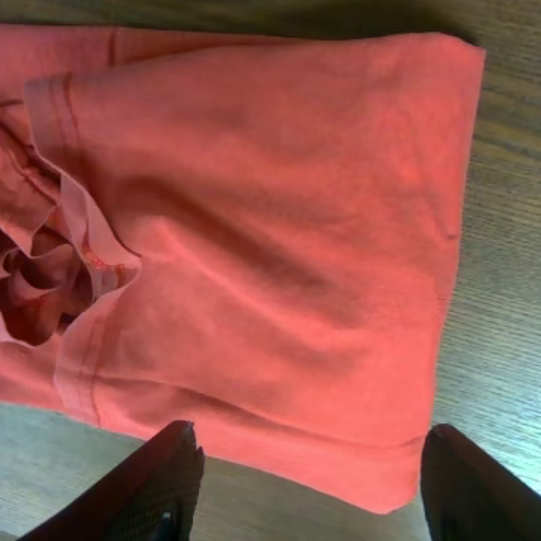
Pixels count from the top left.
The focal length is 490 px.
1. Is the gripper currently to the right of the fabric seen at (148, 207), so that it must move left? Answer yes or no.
Yes.
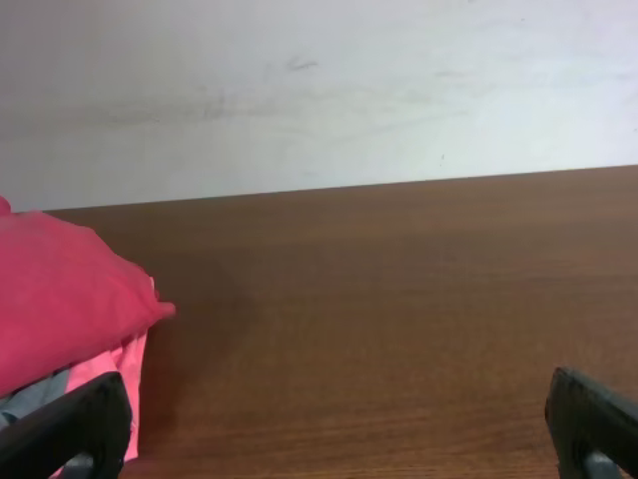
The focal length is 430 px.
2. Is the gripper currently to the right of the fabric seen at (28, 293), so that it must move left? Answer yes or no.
Yes.
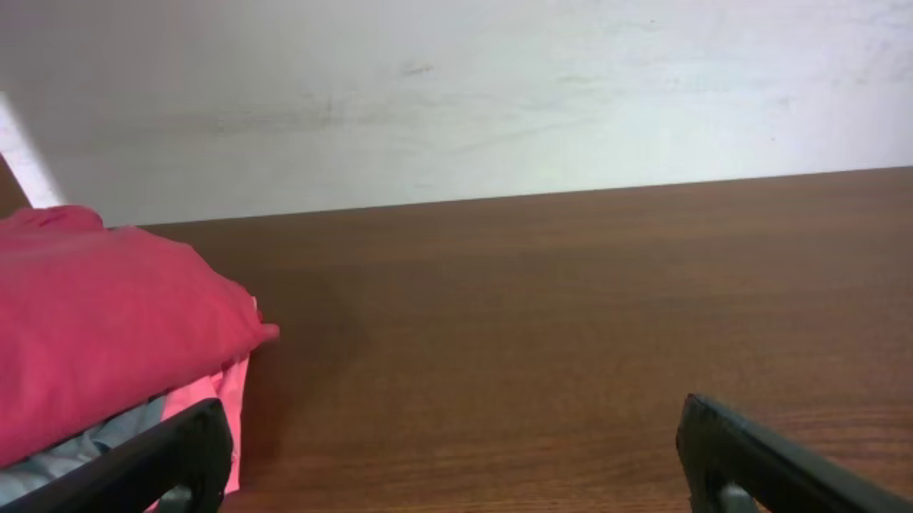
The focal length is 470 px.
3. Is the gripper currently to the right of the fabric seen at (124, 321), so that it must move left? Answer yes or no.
Yes.
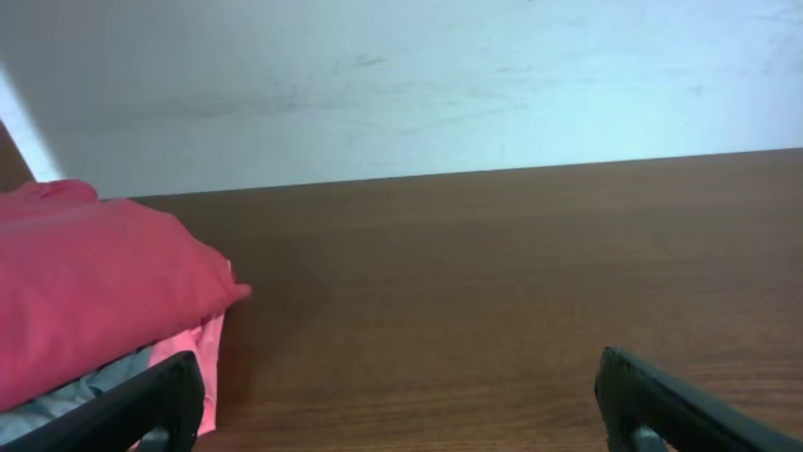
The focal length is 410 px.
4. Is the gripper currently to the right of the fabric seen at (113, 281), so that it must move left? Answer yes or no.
Yes.
